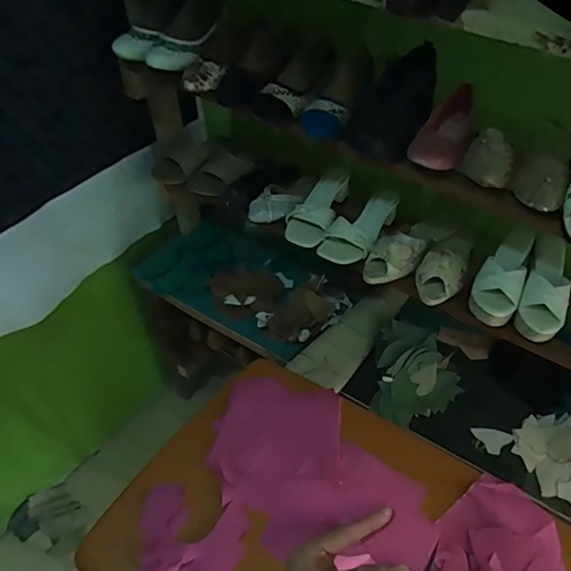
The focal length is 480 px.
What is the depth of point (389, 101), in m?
0.754
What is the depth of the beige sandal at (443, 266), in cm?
93.4
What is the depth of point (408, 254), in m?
0.927
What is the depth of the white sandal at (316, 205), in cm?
103.6
